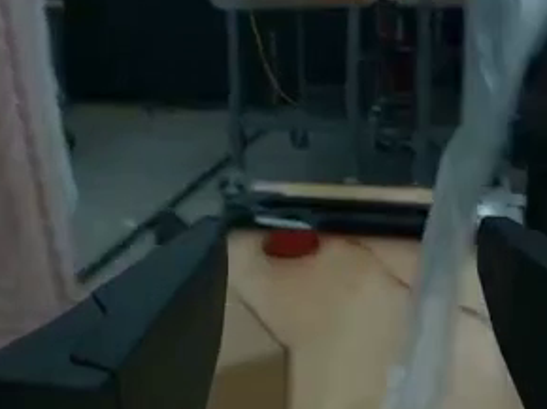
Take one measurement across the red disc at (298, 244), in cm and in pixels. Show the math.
Actual size ≈ 5.7 cm
Endpoints: (265, 244), (317, 244)
Apparent size = 317 - 265 = 52 px
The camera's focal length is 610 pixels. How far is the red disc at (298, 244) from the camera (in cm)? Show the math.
Depth = focal length · actual size / apparent size = 610 · 5.7 / 52 = 66.9 cm
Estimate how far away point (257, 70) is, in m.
3.875
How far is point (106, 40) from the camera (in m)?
4.859
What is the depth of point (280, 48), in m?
3.823
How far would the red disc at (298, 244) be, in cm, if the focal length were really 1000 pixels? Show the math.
Depth = focal length · actual size / apparent size = 1000 · 5.7 / 52 = 109.6 cm
